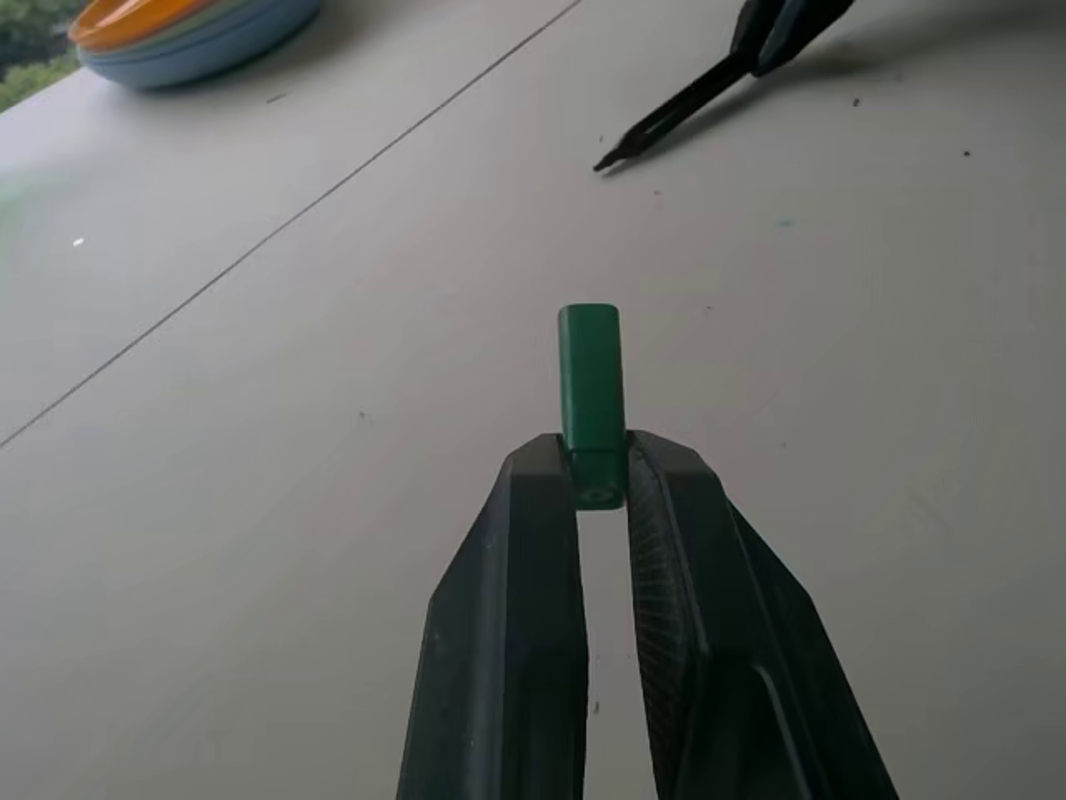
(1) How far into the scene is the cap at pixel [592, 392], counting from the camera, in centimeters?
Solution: 10.0 cm.
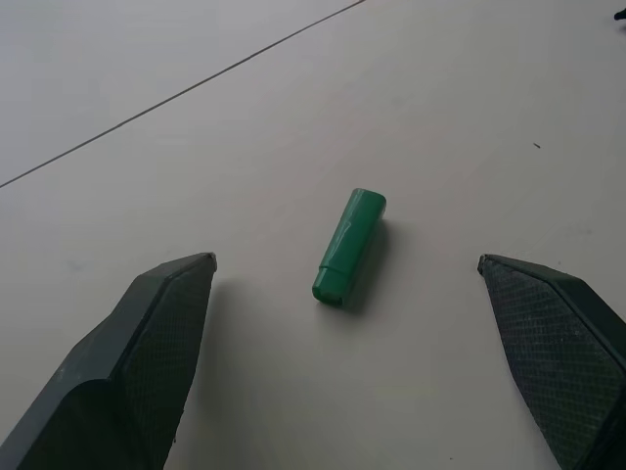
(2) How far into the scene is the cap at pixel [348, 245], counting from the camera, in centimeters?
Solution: 9.9 cm.
